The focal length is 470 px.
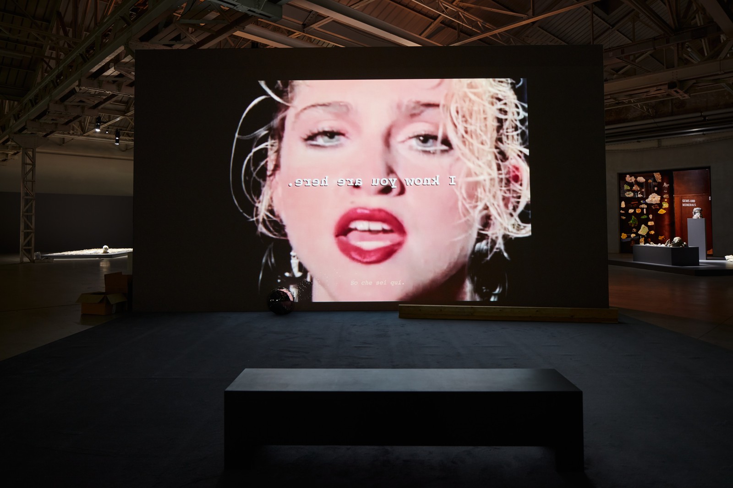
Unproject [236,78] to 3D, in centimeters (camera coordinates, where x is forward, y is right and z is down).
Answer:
(706, -197, -251)

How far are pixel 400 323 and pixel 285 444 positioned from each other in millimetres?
3981

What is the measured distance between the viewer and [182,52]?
7.08 metres

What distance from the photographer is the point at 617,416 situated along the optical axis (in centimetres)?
295

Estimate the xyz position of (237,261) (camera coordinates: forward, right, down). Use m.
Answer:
(6.97, -1.94, 0.26)

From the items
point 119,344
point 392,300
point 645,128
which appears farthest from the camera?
point 645,128

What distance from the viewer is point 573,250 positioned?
6848 millimetres

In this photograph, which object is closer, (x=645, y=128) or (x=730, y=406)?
(x=730, y=406)

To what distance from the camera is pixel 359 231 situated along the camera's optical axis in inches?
272

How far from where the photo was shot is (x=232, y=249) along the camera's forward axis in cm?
698

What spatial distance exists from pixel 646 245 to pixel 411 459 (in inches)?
527

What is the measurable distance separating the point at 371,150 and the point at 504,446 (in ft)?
16.9

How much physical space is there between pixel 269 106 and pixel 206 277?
108 inches

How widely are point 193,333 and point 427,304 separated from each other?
3.16 meters

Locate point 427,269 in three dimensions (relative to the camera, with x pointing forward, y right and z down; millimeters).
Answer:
(6910, 900, 377)

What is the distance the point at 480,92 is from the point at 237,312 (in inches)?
192

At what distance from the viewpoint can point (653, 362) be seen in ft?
13.7

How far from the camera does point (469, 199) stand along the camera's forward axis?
689 centimetres

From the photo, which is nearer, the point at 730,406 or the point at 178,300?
the point at 730,406

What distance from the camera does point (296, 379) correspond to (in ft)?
7.87

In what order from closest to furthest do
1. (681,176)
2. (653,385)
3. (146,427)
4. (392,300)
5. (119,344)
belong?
(146,427) → (653,385) → (119,344) → (392,300) → (681,176)

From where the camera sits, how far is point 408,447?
8.39 feet
